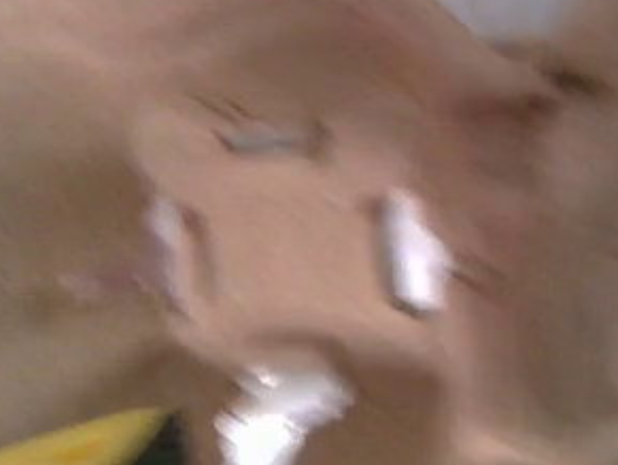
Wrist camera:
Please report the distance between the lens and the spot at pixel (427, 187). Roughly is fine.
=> Somewhere near 139 mm.
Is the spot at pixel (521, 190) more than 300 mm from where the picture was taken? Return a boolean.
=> false
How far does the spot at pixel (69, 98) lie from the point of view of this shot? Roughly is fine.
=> Depth: 151 mm.
